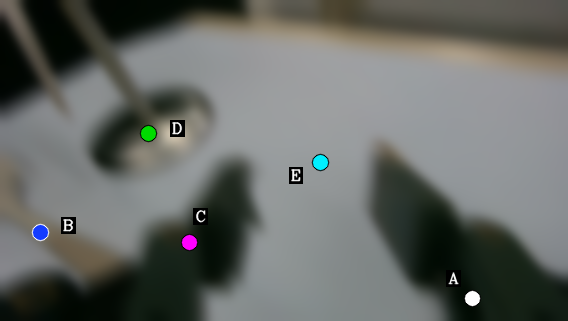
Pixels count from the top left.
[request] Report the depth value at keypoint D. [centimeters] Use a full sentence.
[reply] Keypoint D appears at a camera distance of 32.5 centimeters.
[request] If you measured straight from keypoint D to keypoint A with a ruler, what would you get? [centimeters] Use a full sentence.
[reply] Going straight from keypoint D to keypoint A covers 33.1 centimeters.
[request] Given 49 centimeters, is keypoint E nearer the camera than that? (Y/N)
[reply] Y
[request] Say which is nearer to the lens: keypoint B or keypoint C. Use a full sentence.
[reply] Keypoint B and keypoint C differ in depth, and the closer of them is keypoint C.
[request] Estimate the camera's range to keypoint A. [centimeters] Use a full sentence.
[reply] Looking through the camera, keypoint A is about 6.3 centimeters away.
